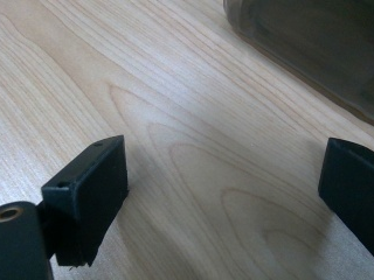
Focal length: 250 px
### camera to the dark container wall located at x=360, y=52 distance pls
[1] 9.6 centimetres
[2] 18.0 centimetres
[1] 9.6 centimetres

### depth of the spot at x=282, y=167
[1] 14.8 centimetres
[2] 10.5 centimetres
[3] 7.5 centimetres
[2] 10.5 centimetres

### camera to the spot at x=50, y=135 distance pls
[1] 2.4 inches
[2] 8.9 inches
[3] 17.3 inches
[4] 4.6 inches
[4] 4.6 inches

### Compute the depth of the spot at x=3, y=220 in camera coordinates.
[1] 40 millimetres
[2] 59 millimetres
[2] 59 millimetres

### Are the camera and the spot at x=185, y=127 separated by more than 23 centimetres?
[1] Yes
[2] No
[2] No

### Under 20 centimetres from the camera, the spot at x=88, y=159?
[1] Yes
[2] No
[1] Yes

